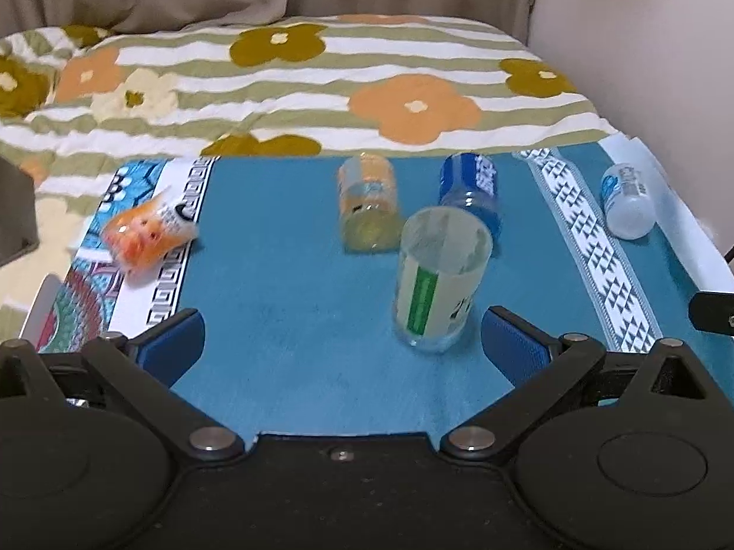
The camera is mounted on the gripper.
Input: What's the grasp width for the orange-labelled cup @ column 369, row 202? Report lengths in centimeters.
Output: 5.3cm
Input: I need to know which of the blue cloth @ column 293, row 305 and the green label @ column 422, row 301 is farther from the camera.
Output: The blue cloth
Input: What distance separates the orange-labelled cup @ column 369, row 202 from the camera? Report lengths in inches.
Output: 15.2in
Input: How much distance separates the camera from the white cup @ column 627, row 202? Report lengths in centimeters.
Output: 40.1cm
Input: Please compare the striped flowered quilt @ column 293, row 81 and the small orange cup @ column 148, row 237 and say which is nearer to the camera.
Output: The small orange cup
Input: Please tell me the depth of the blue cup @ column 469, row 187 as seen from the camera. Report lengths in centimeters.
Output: 39.4cm
